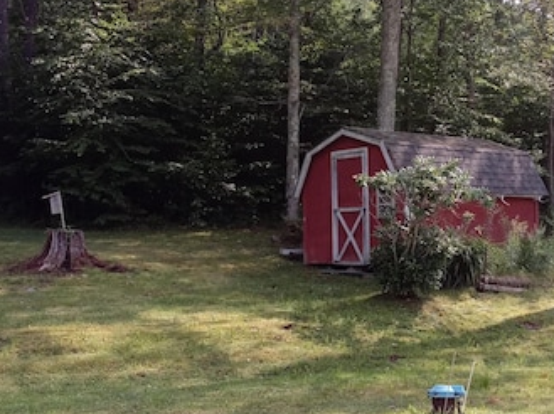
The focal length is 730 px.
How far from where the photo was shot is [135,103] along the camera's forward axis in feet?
68.0

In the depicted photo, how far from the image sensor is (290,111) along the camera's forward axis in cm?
1924

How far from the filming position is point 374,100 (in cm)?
2247

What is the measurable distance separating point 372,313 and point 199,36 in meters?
13.9

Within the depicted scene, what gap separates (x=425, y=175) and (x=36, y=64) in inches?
514

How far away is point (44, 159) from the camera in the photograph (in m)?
20.6

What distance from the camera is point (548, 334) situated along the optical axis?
10128 mm

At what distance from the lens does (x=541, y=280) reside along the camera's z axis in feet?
43.6

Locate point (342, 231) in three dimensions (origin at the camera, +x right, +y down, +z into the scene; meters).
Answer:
(1.33, 0.49, 14.71)

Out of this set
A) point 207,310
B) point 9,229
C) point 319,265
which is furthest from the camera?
point 9,229

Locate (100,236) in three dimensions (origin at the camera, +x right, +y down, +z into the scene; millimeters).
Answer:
(-4441, 741, 18702)

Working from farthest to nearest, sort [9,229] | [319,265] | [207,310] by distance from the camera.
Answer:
1. [9,229]
2. [319,265]
3. [207,310]

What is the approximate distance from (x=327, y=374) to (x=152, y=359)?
208 cm

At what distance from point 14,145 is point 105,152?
2.92m

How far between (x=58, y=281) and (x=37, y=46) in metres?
12.1

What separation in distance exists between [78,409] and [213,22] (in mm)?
17279

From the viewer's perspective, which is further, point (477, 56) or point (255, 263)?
point (477, 56)

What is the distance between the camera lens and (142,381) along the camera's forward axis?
7665 mm

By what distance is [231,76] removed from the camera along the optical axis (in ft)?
72.6

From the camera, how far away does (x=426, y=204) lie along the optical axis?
11451 mm

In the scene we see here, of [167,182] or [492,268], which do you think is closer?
[492,268]

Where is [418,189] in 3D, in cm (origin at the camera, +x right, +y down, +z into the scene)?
(222, -28, 1140)

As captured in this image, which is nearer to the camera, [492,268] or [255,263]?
[492,268]
